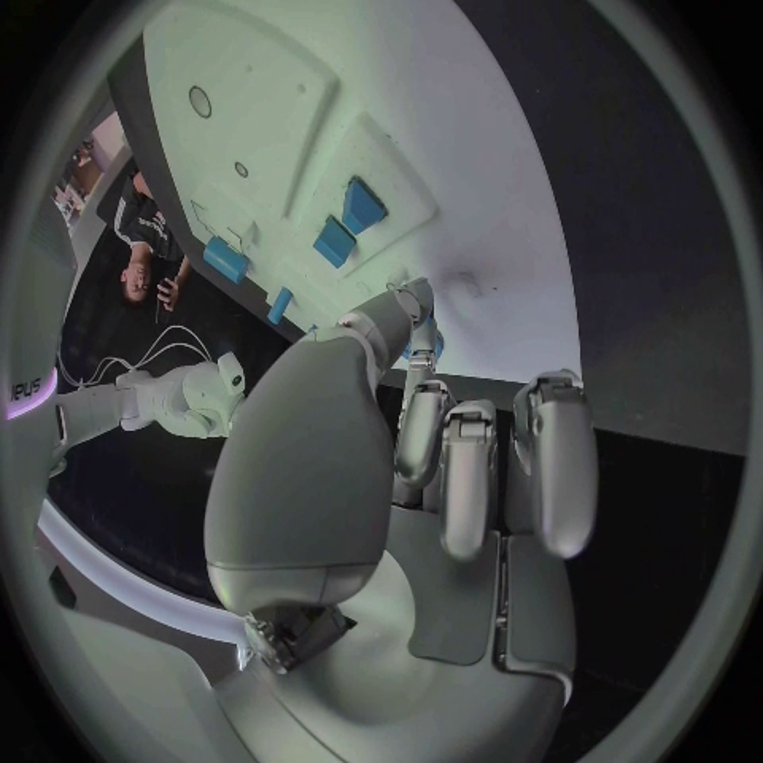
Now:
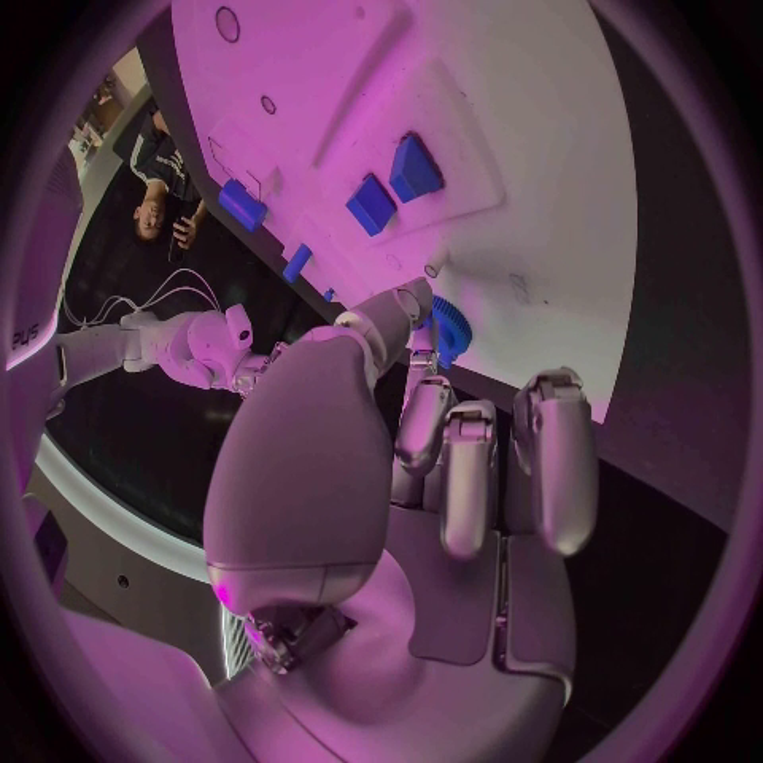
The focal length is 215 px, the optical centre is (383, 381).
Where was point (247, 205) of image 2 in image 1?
[230, 259]
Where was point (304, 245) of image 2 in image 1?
[284, 288]
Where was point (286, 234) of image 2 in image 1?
[268, 281]
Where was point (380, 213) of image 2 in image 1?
[342, 247]
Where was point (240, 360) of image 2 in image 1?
[235, 405]
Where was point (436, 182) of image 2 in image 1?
[380, 212]
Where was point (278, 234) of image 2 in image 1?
[261, 282]
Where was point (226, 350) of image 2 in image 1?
[221, 397]
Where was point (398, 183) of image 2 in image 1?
[348, 220]
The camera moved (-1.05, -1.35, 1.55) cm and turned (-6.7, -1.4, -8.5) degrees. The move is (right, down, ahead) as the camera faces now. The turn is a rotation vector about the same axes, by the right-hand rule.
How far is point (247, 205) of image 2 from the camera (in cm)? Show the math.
Same point in image 1: (230, 259)
Lens distortion: too large to triangulate
Depth by eye ≈ 19.9 cm
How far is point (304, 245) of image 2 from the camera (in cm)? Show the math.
Same point in image 1: (284, 288)
Lens distortion: too large to triangulate
Depth by eye ≈ 21.4 cm
